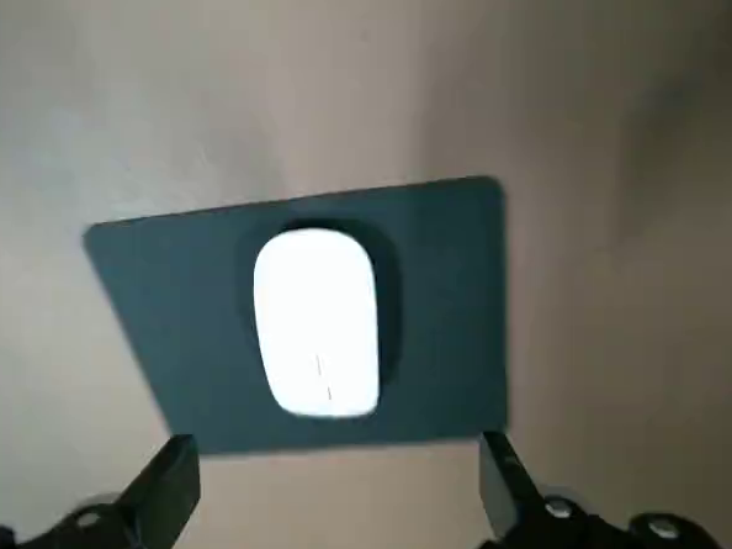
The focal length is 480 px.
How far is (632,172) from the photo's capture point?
0.702 feet

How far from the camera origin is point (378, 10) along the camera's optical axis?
19.1 cm

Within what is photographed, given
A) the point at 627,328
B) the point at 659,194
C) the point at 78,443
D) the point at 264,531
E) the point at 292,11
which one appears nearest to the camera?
the point at 292,11

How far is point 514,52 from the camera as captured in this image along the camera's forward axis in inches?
7.67

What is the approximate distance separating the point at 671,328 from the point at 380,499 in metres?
0.209

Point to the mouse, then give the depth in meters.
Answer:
(318, 318), 0.239 meters

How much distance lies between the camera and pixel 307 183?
226mm

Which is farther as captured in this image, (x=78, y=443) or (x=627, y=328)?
(x=78, y=443)

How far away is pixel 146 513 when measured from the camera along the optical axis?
10.7 centimetres

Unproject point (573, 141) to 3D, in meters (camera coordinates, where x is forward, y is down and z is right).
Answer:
(0.210, -0.059, 0.092)

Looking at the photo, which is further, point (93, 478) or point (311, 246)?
point (93, 478)

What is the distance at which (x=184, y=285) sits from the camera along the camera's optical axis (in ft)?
0.839

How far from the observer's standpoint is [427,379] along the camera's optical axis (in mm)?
275

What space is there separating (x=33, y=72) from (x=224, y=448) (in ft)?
0.764

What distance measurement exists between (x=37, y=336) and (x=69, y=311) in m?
0.030

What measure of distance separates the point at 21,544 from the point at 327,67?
185 millimetres

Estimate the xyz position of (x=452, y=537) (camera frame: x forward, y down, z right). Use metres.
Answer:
(0.338, 0.186, 0.062)

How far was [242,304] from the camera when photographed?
0.259 meters
